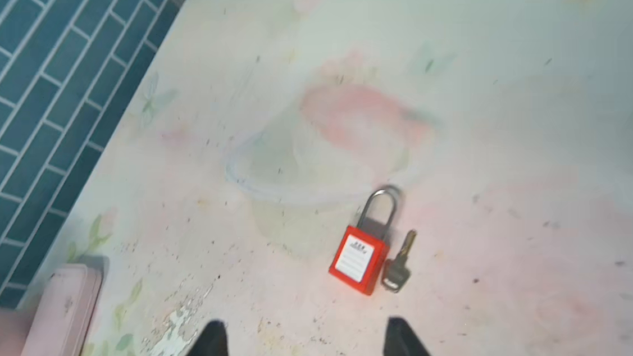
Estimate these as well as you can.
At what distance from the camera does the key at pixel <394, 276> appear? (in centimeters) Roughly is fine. The key at pixel <394, 276> is at a depth of 34 centimeters.
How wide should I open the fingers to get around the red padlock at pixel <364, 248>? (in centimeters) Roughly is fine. The red padlock at pixel <364, 248> is roughly 4 centimeters across.
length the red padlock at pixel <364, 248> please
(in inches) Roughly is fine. Judging from the image, the red padlock at pixel <364, 248> is about 4 inches long.
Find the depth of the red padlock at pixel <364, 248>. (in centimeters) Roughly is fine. The red padlock at pixel <364, 248> sits 34 centimeters from the camera.
